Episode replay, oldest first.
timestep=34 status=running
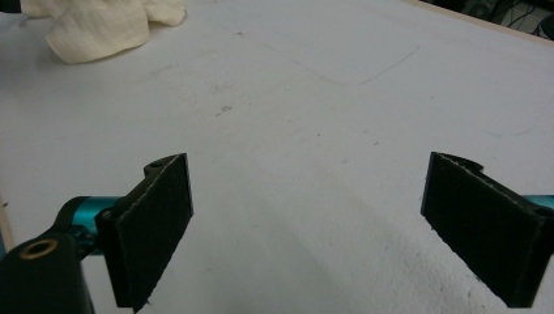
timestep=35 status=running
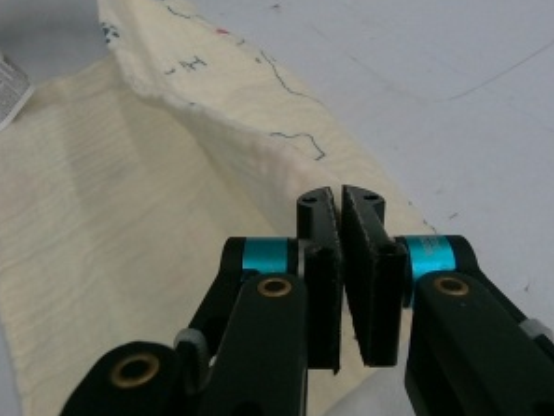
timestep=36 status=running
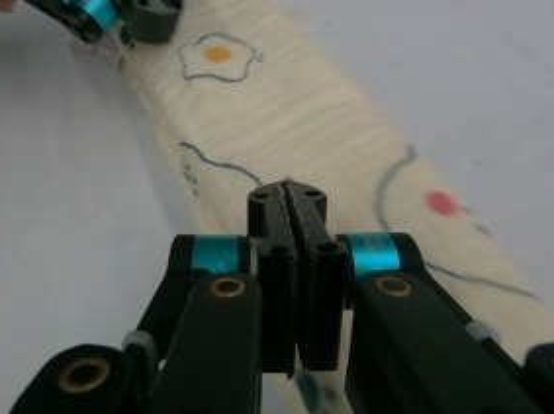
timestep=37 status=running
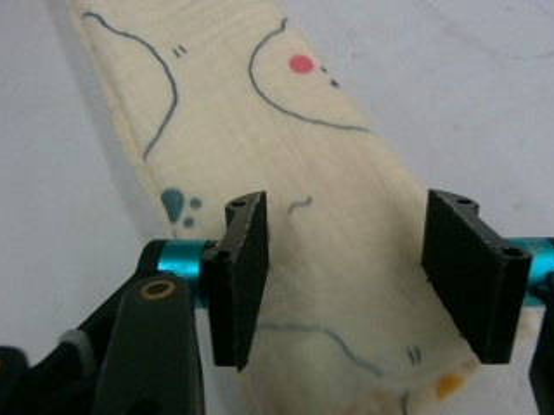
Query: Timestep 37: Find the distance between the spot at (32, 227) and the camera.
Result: 5.3 in
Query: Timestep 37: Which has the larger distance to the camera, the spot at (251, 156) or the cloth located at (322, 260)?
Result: the spot at (251, 156)
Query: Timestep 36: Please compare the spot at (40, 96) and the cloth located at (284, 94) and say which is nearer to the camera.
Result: the cloth located at (284, 94)
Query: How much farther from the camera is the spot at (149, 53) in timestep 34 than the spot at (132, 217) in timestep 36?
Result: 5.6 in
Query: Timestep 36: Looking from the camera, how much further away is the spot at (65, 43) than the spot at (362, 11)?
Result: 1.8 in
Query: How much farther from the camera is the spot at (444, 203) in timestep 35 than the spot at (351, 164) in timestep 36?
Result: 2.6 in
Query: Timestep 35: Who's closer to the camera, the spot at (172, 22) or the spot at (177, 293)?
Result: the spot at (177, 293)
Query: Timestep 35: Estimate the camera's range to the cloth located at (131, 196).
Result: 8.8 in
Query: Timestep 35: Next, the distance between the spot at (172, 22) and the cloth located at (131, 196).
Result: 3.9 in
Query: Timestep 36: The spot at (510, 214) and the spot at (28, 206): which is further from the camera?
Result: the spot at (28, 206)
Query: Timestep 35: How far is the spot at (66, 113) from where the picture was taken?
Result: 11.1 in
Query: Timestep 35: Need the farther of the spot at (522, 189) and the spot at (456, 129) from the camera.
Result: the spot at (456, 129)
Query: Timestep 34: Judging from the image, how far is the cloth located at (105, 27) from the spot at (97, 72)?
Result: 2.1 in
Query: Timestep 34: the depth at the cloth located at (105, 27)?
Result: 11.7 in
